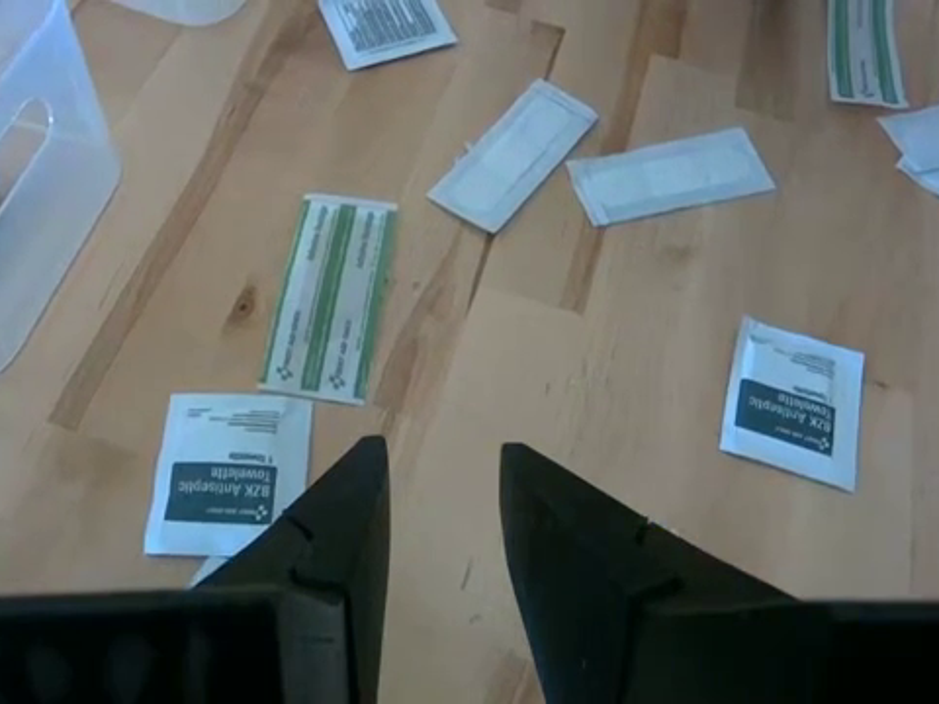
remaining TCP advance to the small white packet at (x=795, y=378), in m? A rough figure will do.
~0.13 m
Is the gap between the fingertips and the square white antiseptic towelette packet at (x=235, y=452) smaller than 0.08 m?
no
Tell me whether the small white packet at (x=795, y=378) sits left of the fingers.
no
